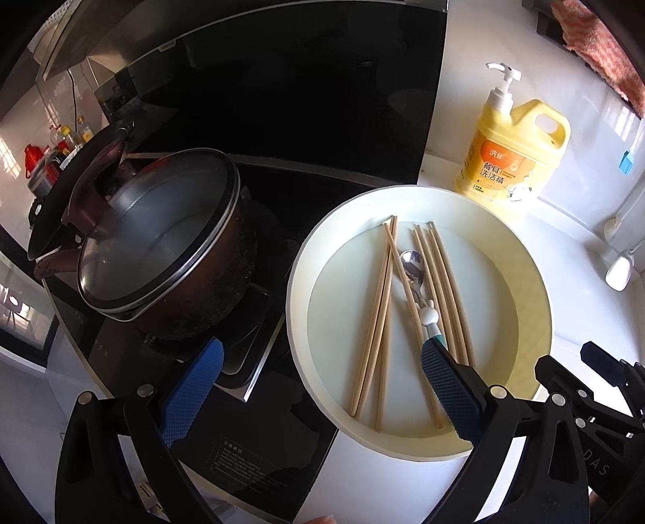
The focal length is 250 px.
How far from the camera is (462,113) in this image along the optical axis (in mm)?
282

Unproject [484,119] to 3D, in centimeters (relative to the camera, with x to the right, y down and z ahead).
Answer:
(20.5, -18.9, 21.9)

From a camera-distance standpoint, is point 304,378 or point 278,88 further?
point 278,88

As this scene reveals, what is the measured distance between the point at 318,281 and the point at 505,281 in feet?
0.80

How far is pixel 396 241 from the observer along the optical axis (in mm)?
293

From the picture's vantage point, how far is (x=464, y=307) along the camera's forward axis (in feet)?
0.81

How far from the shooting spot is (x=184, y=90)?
33.2 centimetres

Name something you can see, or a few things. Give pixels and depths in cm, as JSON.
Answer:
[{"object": "dark pot", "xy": [169, 250], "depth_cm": 26.0}]

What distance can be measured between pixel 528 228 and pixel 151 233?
584 mm

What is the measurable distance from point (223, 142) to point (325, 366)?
45.7cm

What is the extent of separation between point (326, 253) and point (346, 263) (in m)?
0.03

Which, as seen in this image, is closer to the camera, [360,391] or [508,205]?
[360,391]

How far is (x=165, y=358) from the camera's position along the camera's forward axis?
0.724ft

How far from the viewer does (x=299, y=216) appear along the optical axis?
0.35 meters

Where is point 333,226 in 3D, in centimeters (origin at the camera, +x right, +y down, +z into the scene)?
(1.2, -4.4, 26.1)

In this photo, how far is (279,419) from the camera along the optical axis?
225mm

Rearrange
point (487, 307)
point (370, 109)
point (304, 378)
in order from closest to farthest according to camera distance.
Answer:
point (304, 378) < point (487, 307) < point (370, 109)

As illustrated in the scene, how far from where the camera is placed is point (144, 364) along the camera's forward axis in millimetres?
223
